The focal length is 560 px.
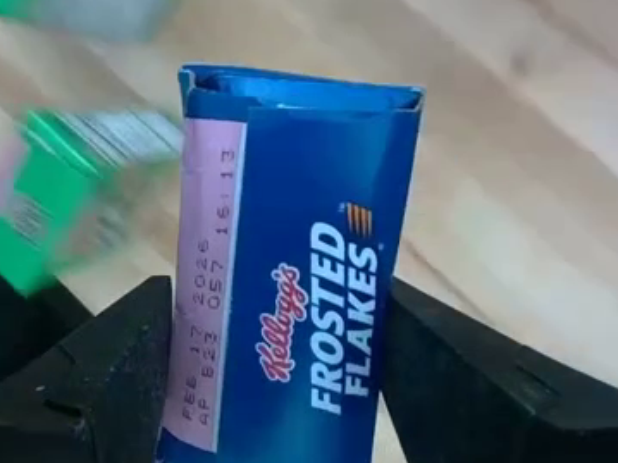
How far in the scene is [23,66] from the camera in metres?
0.36

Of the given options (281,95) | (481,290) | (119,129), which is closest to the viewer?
(281,95)

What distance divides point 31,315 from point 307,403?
1.171 feet

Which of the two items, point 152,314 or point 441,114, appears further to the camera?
point 441,114

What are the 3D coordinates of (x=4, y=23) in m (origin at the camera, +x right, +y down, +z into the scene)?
(-0.209, -0.144, 0.359)

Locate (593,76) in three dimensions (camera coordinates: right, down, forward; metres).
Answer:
(0.129, -0.071, 0.276)

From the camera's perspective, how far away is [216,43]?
1.055ft

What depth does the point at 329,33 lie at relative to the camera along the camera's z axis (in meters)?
0.30

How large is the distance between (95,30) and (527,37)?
0.681 feet

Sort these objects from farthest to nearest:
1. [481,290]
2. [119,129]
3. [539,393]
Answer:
[481,290] → [119,129] → [539,393]

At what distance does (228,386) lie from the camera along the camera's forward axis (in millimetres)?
92

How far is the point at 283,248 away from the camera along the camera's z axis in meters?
0.09

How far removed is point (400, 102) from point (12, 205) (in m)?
0.20

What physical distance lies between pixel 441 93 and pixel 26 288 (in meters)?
0.22

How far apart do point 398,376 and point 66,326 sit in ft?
1.16

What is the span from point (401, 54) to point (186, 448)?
248 millimetres

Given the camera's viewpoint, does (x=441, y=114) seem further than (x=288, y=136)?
Yes

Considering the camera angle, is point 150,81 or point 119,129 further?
point 150,81

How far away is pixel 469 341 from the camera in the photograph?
8.2cm

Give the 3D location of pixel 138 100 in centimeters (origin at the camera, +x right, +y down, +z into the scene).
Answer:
(-10.7, -8.2, 34.2)

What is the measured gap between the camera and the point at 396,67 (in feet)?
0.98

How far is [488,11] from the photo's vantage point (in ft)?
0.93

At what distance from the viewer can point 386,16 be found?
11.59 inches
